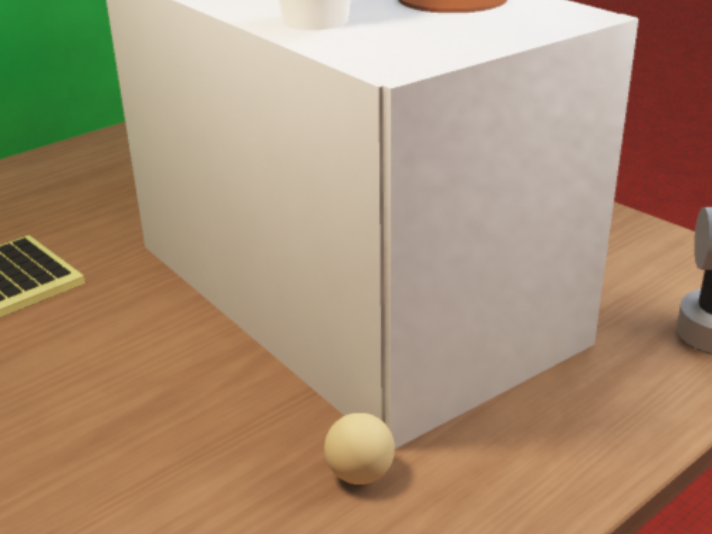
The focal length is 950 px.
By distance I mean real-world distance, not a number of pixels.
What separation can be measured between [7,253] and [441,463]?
58.0cm

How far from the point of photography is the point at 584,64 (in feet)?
2.48

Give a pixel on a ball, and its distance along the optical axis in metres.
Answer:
[360,448], 0.736 metres

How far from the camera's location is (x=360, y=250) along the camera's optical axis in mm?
735

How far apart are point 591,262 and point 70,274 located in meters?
0.56

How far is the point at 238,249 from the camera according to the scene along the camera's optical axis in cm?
91.5

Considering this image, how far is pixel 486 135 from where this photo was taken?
720 millimetres

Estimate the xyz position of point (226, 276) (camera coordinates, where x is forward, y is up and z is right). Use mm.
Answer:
(958, -9, -130)

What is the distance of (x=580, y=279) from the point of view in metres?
0.87

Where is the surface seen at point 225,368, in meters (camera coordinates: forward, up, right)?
(0.911, -0.097, -0.125)

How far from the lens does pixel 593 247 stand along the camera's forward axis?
34.04 inches

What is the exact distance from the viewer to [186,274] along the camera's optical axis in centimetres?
104.5

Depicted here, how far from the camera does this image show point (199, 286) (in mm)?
1025

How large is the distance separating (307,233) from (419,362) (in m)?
0.14
